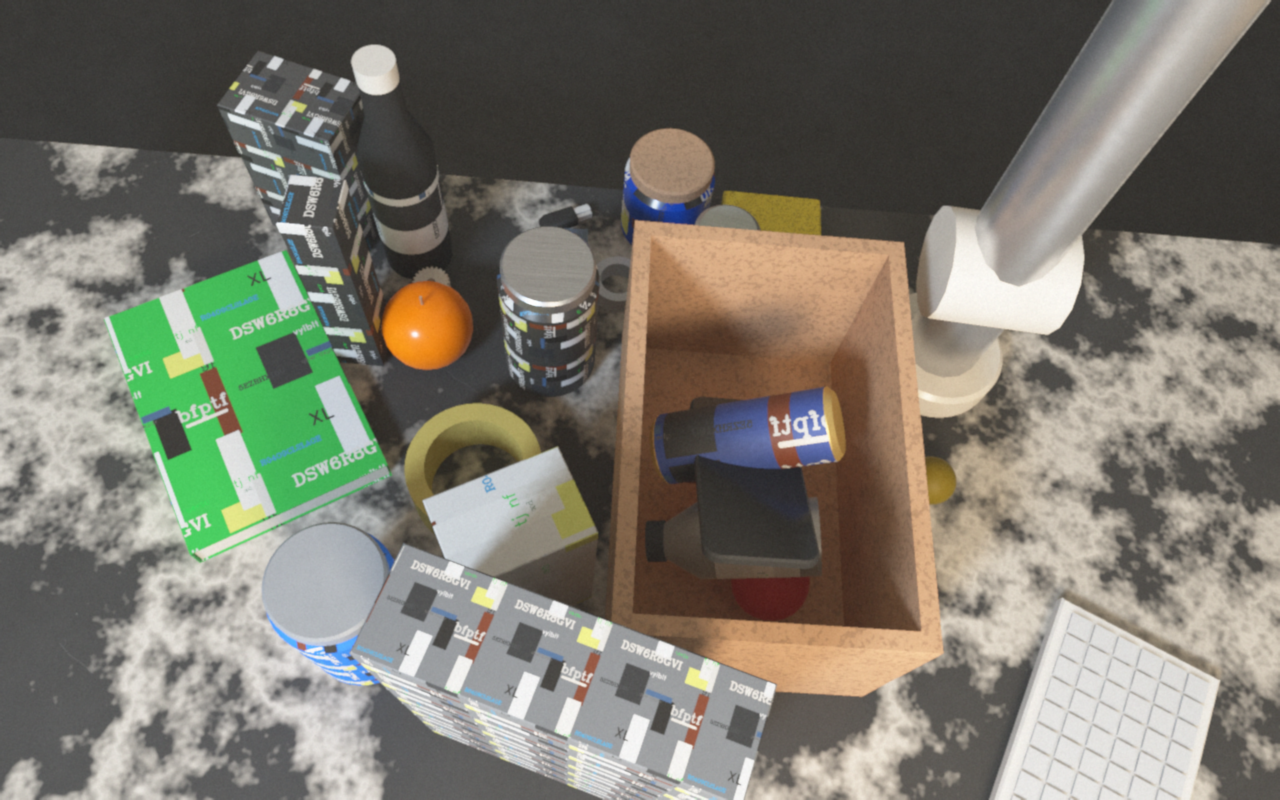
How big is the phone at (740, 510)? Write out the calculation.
True size ~ 7.7 cm
Edge pixels: (698, 508), (811, 516)
Apparent size = sqrt((811 - 698)**2 + (516 - 508)**2) = 113 px
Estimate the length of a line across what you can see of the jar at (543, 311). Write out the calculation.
True size ~ 7.2 cm
Edge pixels: (501, 311), (597, 311)
Apparent size = 597 - 501 = 96 px
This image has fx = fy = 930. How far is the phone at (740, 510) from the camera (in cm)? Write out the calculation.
Distance = focal length * true size / apparent size = 930 * 7.7 / 113 = 63.4 cm
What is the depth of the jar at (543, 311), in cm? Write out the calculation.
Distance = focal length * true size / apparent size = 930 * 7.2 / 96 = 69.8 cm
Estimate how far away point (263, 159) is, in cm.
76.4
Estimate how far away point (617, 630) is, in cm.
42.6
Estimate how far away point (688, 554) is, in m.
0.65
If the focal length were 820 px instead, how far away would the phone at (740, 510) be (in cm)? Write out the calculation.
Distance = focal length * true size / apparent size = 820 * 7.7 / 113 = 55.9 cm
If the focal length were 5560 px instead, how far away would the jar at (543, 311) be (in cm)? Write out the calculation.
Distance = focal length * true size / apparent size = 5560 * 7.2 / 96 = 417.0 cm
